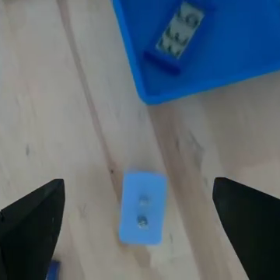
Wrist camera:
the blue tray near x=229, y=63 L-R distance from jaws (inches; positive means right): +3.4
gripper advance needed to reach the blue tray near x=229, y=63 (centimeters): 12.4
